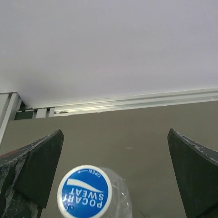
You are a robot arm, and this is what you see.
Kindly provide the distance between the spot at pixel <64, 29> and the blue-and-white cap at <84, 192>. Use a full sentence.
The distance of the spot at pixel <64, 29> from the blue-and-white cap at <84, 192> is about 30.1cm.

Kindly provide the distance between the spot at pixel <81, 18> and the spot at pixel <217, 137>. Use a full sentence.
The distance of the spot at pixel <81, 18> from the spot at pixel <217, 137> is about 33.4cm.

Kindly provide the distance between the spot at pixel <67, 132> and the spot at pixel <106, 50>. Use a full sentence.
The distance of the spot at pixel <67, 132> from the spot at pixel <106, 50> is about 18.3cm.

Kindly provide the distance between the spot at pixel <87, 40> and the spot at pixel <188, 125>. Use a full sentence.
The distance of the spot at pixel <87, 40> from the spot at pixel <188, 125> is about 26.0cm.

If I'm looking through this camera, how far away is the spot at pixel <67, 132>? Use a full sentence.
The spot at pixel <67, 132> is at a depth of 36.6cm.

depth from camera for the blue-and-white cap at <84, 192>
Use a full sentence.
The distance from the camera to the blue-and-white cap at <84, 192> is 9.1cm.

Is the spot at pixel <106, 50> less than 60cm out from the lens?
yes

distance from camera to the spot at pixel <81, 18>? Use a full sentence.
The range from the camera to the spot at pixel <81, 18> is 30.5cm.

